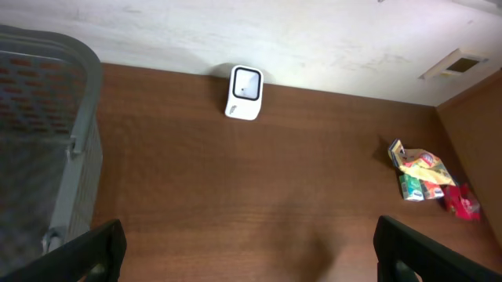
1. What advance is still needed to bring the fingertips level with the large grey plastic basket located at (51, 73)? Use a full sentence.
The forward offset of the large grey plastic basket from the gripper's fingertips along the gripper's pointing direction is 12.1 inches.
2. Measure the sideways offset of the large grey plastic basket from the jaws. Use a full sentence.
The lateral offset of the large grey plastic basket from the gripper fingertips is 11.7 inches left.
